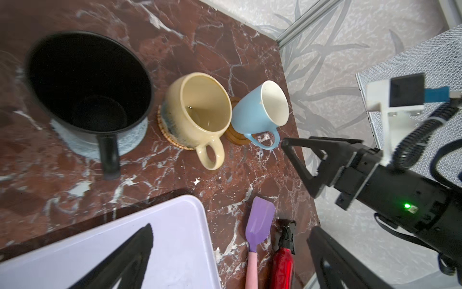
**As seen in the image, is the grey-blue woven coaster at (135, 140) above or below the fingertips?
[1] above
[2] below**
[1]

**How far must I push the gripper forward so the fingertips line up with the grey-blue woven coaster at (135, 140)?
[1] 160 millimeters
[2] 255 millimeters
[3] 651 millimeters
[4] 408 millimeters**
[1]

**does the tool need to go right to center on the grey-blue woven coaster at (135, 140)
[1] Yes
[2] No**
[2]

